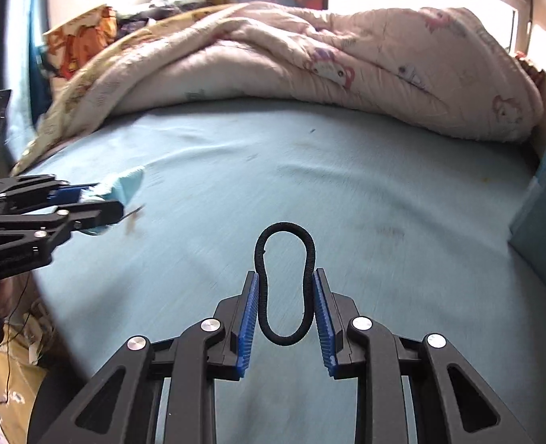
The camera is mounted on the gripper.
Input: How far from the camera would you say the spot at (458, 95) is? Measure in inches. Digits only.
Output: 10.8
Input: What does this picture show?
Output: It shows robotic grippers working over a bed with a blue sheet, one of them holding a thin black loop.
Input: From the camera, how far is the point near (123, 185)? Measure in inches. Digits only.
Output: 6.5
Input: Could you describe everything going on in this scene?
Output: A black gripper with blue-lined fingertips holds a thin black loop above a bed covered with a light blue sheet. Another robotic gripper reaches in from the left, near a crumpled pale blue piece of material. A pale pink patterned blanket is bunched up along the far side of the bed.
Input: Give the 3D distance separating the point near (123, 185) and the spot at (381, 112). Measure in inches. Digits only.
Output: 17.0
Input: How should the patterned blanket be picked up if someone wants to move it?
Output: Grasp a loose fold and lift.
